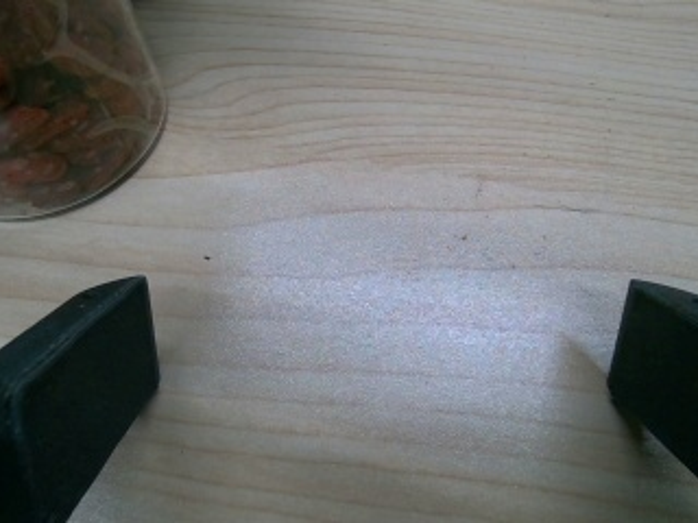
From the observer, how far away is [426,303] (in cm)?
13.9

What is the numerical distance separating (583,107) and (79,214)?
182mm

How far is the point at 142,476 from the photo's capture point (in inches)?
4.51

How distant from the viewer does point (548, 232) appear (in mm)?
152

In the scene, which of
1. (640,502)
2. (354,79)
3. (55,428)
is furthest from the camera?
(354,79)

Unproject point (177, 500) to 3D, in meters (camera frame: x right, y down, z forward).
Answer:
(-0.041, 0.058, 0.113)

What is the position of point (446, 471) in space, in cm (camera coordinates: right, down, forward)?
(2.4, 5.2, 11.7)

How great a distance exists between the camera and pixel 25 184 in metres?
0.139

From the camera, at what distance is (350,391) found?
0.127 meters

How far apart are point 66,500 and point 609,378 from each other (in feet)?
0.399

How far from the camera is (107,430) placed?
7.7 centimetres

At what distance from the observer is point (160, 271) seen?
0.143m

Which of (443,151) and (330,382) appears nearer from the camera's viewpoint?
(330,382)

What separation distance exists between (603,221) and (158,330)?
14.2 centimetres

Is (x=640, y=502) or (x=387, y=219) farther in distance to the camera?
(x=387, y=219)

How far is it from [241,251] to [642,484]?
124 mm

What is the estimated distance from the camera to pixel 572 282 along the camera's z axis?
0.143 meters
